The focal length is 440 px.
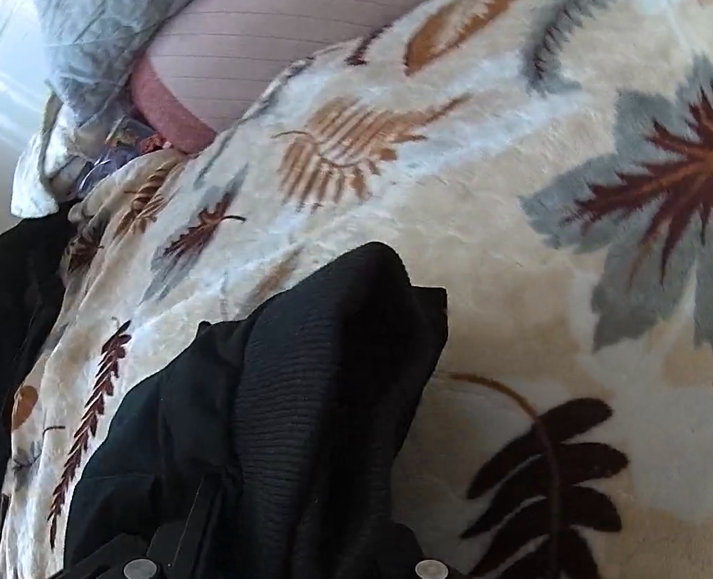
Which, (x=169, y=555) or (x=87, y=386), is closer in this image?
(x=169, y=555)

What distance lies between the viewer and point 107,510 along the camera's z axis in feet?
0.411

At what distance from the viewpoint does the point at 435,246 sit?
214mm

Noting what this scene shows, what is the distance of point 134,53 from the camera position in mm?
533

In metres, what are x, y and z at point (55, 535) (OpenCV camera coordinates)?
(-0.256, 0.205, 0.265)

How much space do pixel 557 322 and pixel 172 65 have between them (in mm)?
602

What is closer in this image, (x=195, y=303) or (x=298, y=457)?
(x=298, y=457)

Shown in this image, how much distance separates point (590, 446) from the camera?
0.123 meters

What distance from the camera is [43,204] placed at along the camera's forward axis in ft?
2.186

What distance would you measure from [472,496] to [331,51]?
1.620ft

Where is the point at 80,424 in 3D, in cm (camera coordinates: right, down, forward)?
(-26.3, 12.2, 34.5)

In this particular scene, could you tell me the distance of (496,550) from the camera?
119 mm

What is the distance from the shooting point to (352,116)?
33.2 cm

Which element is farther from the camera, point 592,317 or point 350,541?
point 592,317

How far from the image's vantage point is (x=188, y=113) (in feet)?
1.896

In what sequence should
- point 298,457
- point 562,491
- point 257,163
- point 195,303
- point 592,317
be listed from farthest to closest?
point 257,163
point 195,303
point 592,317
point 562,491
point 298,457

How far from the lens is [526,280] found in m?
0.174

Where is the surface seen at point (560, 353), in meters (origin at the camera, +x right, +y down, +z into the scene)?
(0.077, 0.020, 0.149)

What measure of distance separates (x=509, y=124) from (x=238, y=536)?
23.8cm

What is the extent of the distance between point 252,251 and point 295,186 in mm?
62

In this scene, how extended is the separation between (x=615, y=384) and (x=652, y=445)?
26 millimetres

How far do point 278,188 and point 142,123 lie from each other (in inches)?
17.01

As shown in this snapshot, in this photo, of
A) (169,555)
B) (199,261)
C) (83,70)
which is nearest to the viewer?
(169,555)
